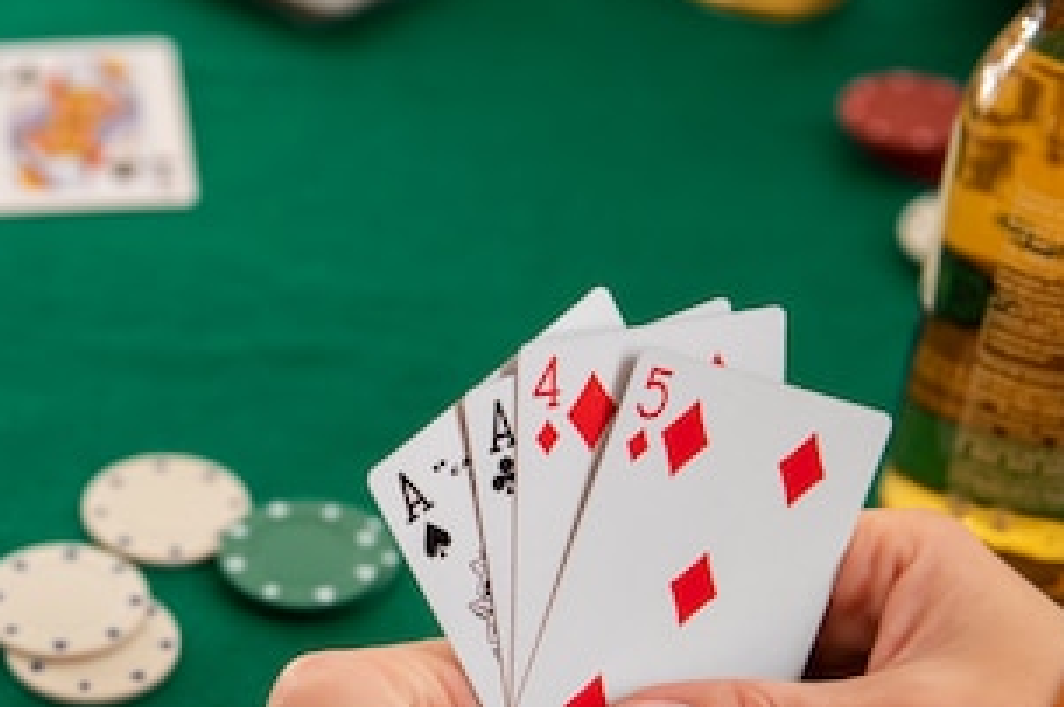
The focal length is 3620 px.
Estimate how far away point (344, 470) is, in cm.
81.3
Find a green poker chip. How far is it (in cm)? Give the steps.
Pixel: (309, 554)
Edge pixels: (218, 554), (397, 554)
Span in pixels = 397 − 218 = 179 px
Actual span ≈ 3.9 cm
Distance from the camera = focal length × actual span / span in pixels = 3620 × 3.9 / 179 = 78.9 cm
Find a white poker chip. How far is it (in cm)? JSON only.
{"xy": [61, 600], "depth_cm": 76.9}
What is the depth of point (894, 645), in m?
0.677
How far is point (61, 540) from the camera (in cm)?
79.3
